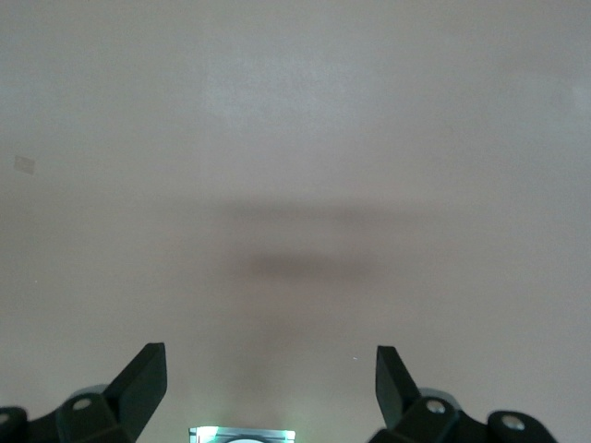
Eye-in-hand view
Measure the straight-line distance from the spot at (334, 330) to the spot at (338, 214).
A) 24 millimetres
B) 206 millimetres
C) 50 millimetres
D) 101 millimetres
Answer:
B
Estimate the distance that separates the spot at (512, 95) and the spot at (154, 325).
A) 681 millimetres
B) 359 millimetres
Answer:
A
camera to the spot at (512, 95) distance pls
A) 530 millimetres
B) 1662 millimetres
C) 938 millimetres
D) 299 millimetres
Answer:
A
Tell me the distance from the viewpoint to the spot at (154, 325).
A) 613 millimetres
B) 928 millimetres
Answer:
A
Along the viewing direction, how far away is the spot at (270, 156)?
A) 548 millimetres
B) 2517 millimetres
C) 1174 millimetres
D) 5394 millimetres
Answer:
A
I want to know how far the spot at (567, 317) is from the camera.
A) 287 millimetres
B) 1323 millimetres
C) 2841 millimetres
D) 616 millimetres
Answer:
D
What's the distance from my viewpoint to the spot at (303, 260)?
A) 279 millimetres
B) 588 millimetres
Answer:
B
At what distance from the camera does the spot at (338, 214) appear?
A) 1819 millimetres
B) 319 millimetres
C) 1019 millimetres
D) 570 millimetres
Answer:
D
